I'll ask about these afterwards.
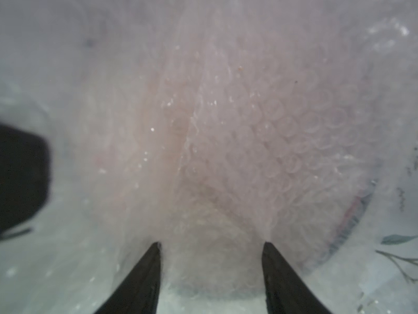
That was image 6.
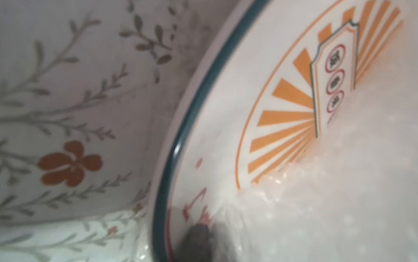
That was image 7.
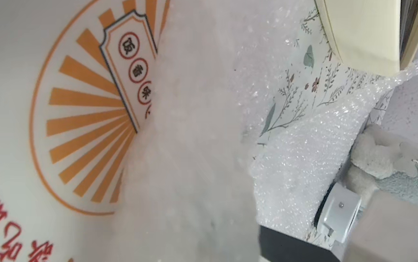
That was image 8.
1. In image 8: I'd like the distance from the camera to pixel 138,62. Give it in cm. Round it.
Approx. 14 centimeters.
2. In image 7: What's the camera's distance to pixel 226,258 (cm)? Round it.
Approx. 8 centimeters.
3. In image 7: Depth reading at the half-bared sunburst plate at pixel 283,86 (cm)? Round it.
Approx. 9 centimeters.
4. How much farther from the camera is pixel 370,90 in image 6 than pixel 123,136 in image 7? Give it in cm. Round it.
3 centimeters.
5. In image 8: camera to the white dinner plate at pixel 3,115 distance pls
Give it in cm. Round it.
Approx. 11 centimeters.
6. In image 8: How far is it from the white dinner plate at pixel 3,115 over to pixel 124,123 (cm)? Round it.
Approx. 5 centimeters.
